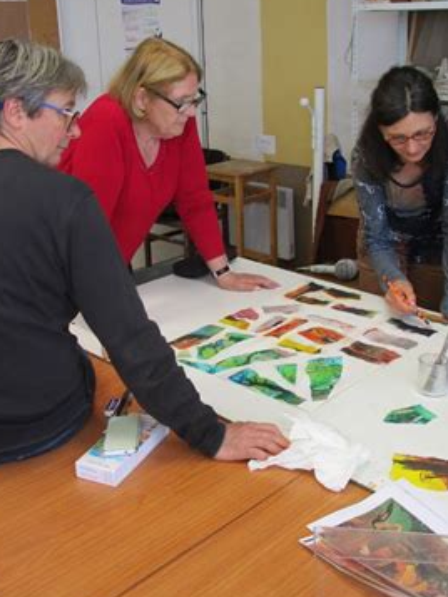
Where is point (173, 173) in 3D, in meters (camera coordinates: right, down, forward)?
(-0.14, -0.35, 2.08)

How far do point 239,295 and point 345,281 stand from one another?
326 millimetres

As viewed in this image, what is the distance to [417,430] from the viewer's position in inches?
55.0

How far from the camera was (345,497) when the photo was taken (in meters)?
1.24

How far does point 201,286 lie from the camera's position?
7.09 feet

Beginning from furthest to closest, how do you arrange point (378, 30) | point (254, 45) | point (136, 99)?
point (254, 45)
point (378, 30)
point (136, 99)

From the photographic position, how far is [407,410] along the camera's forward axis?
146cm

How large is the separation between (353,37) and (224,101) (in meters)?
1.17

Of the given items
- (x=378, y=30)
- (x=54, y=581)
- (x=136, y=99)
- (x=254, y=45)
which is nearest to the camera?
(x=54, y=581)

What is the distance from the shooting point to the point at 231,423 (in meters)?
1.41

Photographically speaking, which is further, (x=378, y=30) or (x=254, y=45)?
(x=254, y=45)

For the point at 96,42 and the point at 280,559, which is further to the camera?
the point at 96,42

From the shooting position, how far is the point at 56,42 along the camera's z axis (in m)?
4.02

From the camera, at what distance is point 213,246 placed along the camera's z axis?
2.18 metres

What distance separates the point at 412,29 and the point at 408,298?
206 cm

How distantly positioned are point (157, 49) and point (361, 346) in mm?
876

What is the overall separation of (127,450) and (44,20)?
3199 mm

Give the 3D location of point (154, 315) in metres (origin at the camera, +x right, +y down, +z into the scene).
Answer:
(-0.18, 0.04, 1.96)

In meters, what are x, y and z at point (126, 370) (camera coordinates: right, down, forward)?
(-0.16, 0.12, 1.25)

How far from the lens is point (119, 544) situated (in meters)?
1.15

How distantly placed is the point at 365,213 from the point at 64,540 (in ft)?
4.21

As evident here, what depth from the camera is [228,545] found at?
114 centimetres

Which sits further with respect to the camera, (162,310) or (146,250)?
(146,250)
